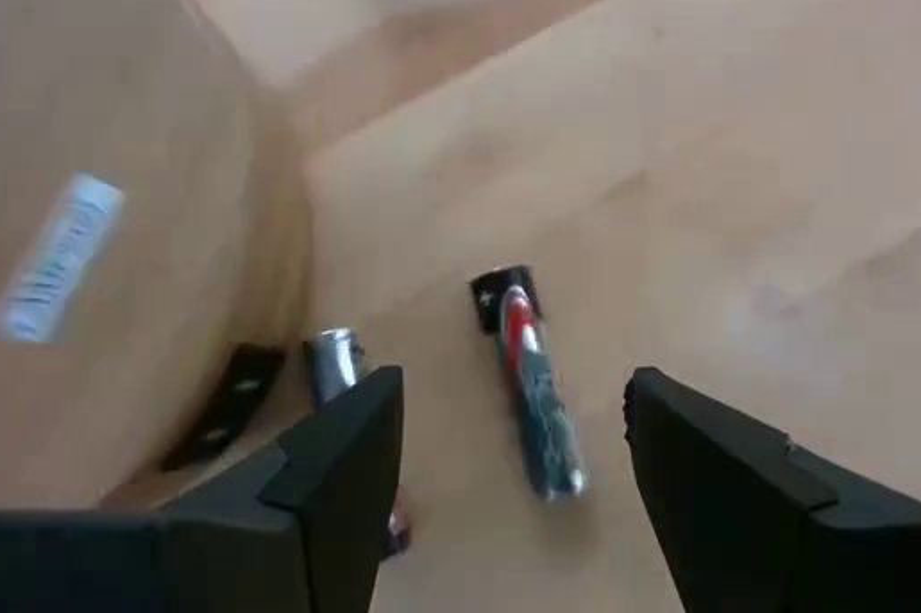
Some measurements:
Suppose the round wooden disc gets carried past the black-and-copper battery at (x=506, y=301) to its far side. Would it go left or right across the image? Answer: right
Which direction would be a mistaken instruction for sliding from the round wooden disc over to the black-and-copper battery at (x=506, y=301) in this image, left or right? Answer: left
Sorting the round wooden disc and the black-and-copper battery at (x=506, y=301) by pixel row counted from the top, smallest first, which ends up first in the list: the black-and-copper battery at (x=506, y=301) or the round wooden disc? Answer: the round wooden disc
